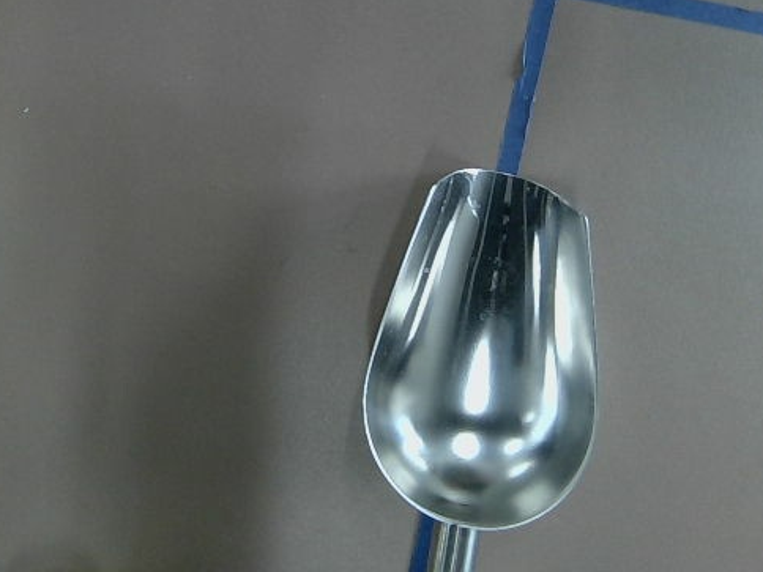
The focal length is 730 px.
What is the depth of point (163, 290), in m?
0.34
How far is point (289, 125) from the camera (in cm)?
33.8
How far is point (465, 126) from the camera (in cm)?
33.4
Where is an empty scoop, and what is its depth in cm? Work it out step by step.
Location: (483, 353)
Endpoints: (446, 523), (540, 186)
Apparent size = √((540 − 446)² + (523 − 186)²) = 350 px
Real size ≈ 15.0 cm
Depth = focal length × real size / apparent size = 730 × 15.0 / 350 = 31.3 cm
